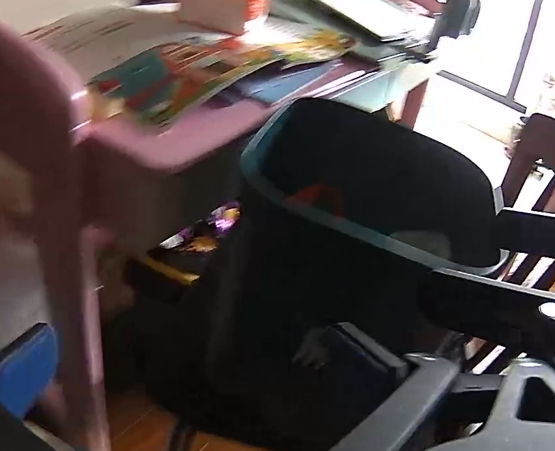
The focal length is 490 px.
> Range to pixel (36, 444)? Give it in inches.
about 2.4 in
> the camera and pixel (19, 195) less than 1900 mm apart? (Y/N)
Y
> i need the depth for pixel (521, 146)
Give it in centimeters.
about 66.2 cm
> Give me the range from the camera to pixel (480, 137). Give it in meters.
about 2.700 m
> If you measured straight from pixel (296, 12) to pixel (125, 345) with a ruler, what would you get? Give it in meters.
about 0.794 m
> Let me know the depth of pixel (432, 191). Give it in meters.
about 0.512 m
